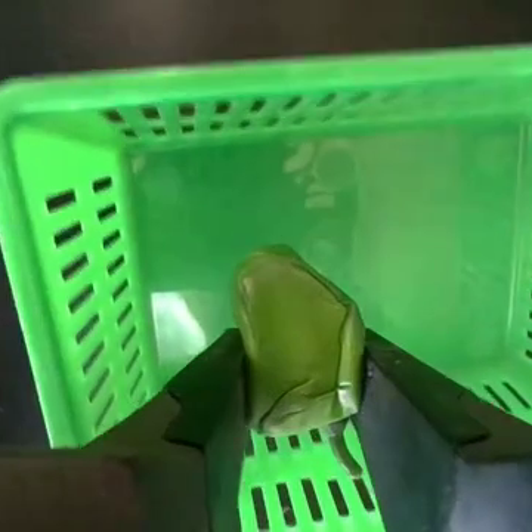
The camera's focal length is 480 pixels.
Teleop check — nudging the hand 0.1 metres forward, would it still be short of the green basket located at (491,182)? No.
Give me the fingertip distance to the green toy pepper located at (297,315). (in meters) 0.022 metres.
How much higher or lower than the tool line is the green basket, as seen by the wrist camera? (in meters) 0.029 metres up.
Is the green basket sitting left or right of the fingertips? Right.
